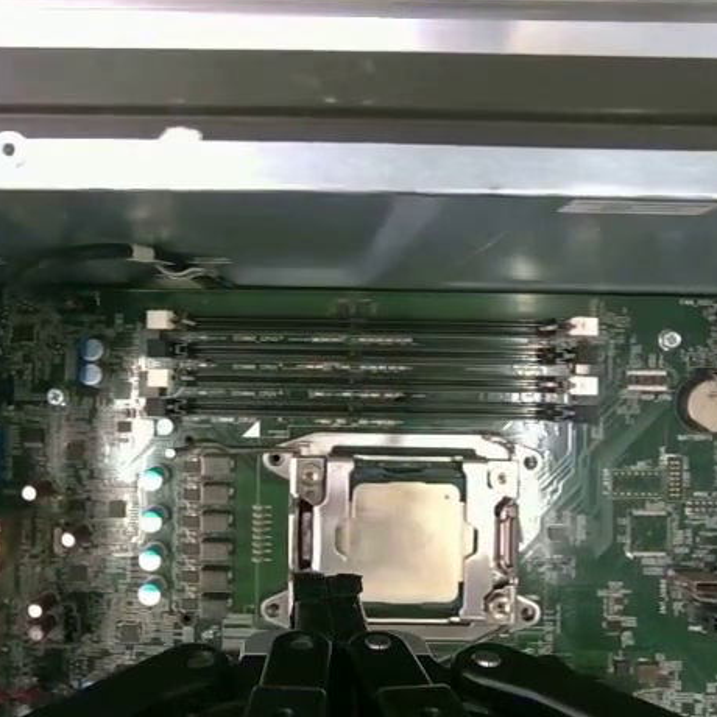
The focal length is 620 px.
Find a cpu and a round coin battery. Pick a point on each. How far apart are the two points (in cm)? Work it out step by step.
Cpu: at (406, 536), depth ~ 22.0 cm
Round coin battery: at (709, 399), depth ~ 22.3 cm
Gap across the image ~ 12.2 cm
Depth gap = 22.3 - 22.0 = 0.3 cm
Distance = sqrt(gap across the image**2 + depth gap**2) = sqrt(12.2**2 + 0.3**2) = 12.2 cm
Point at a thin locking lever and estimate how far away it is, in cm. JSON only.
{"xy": [237, 448], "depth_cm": 22.9}
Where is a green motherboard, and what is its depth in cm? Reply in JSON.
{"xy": [639, 527], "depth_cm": 22.8}
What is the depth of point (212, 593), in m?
0.23
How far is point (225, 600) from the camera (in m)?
0.23
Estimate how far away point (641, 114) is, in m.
0.08
